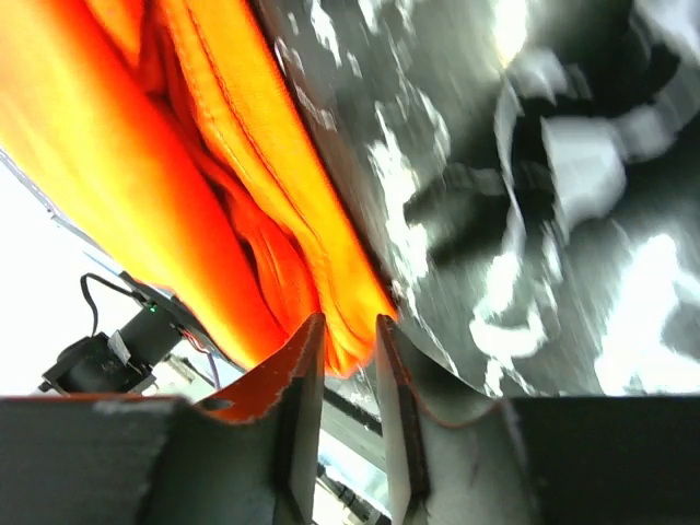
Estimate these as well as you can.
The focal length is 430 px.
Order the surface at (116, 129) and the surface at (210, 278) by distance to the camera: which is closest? The surface at (116, 129).
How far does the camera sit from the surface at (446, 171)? 0.105 m.
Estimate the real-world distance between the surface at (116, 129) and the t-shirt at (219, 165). 0.033 m.
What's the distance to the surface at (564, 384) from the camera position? 0.141 m.
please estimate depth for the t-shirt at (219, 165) 0.152 m.
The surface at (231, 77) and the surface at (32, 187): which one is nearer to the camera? The surface at (231, 77).
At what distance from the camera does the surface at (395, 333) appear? 0.122 m.
